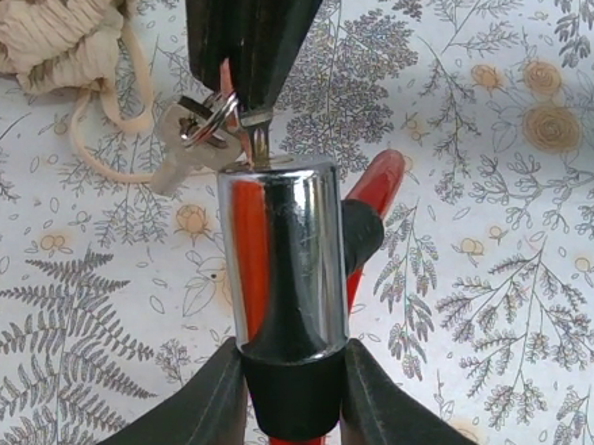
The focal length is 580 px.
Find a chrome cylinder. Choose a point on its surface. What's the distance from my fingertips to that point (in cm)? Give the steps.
Where the fingertips would meet: at (296, 348), depth ≈ 14.9 cm
Chrome cylinder: at (299, 333), depth ≈ 11.8 cm
Forward = object depth - fingertip depth = 11.8 - 14.9 = -3.1 cm
Right of the fingertips ≈ 0.1 cm
Down from the fingertips ≈ -0.7 cm
Distance = sqrt(forward^2 + right^2 + down^2) = sqrt((-3.1)^2 + 0.1^2 + (-0.7)^2) = 3.2 cm
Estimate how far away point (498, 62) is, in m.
0.40
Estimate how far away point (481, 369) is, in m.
0.32
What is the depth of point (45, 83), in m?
0.36
